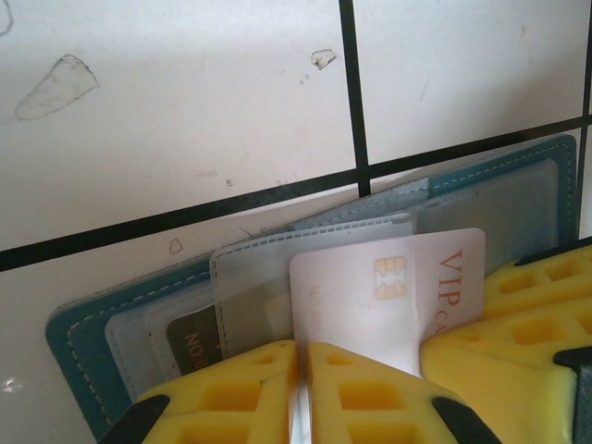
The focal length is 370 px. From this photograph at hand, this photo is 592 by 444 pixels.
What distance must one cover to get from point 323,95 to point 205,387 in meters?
0.070

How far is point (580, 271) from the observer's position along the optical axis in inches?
3.93

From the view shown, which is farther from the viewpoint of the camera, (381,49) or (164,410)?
(381,49)

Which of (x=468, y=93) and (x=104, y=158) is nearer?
(x=104, y=158)

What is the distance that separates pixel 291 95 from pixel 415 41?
4.0cm

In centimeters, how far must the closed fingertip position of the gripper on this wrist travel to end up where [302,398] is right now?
1.5

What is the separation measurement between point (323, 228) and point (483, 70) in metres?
0.071

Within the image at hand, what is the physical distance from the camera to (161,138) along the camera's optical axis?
0.077 meters

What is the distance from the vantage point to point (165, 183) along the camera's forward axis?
7.9 centimetres

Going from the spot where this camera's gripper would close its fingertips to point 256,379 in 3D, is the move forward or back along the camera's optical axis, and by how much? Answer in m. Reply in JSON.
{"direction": "back", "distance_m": 0.024}

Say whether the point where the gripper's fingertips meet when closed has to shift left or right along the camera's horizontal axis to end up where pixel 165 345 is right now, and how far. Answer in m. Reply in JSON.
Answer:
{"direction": "left", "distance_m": 0.031}

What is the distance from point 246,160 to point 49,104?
4.0 cm

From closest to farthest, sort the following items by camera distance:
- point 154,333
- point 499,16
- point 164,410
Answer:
point 164,410, point 154,333, point 499,16

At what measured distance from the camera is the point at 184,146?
0.261 feet

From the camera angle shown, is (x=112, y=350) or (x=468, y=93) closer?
(x=112, y=350)

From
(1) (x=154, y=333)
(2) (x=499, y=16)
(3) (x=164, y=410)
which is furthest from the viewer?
(2) (x=499, y=16)

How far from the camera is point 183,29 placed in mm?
75

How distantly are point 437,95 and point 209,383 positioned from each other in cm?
9.5

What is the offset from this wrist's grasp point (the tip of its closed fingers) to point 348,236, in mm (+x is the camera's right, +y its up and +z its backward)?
(13, 31, -2)

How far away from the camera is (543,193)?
130 millimetres

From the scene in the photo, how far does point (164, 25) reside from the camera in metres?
0.073

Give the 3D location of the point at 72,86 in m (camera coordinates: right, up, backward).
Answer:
(-0.042, 0.026, -0.069)

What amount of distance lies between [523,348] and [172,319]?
81mm

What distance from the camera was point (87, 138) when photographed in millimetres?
72

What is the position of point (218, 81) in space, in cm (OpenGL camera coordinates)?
(-1.6, 3.1, -8.0)

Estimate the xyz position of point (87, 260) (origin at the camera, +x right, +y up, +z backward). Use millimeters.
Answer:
(-43, -8, -76)

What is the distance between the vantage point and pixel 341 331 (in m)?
0.099
